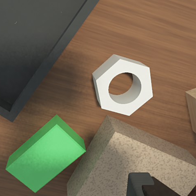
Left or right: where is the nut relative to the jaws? I'm going with right.
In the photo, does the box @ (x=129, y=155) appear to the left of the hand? No
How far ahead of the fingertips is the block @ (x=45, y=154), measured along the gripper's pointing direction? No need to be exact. 89 millimetres or so.
